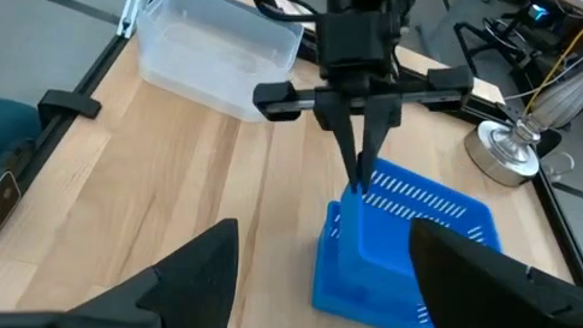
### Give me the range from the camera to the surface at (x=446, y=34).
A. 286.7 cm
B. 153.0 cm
A

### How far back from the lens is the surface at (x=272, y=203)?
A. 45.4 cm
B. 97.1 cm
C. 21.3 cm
A

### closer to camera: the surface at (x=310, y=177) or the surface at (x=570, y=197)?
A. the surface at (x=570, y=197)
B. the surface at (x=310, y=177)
B

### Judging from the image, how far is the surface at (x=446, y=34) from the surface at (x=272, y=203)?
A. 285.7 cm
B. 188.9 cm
A

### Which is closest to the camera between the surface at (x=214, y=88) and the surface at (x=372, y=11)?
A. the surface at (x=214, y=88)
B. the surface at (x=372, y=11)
B

